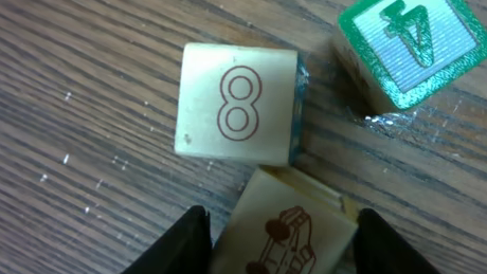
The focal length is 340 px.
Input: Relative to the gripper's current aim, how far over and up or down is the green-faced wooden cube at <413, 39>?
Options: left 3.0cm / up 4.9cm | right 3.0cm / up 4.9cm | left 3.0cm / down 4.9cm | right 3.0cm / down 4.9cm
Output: right 3.0cm / up 4.9cm
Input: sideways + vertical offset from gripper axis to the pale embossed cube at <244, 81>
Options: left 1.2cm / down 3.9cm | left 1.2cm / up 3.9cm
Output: left 1.2cm / up 3.9cm
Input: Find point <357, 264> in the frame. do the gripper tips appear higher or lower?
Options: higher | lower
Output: higher
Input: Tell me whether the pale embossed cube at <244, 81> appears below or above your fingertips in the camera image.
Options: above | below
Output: above
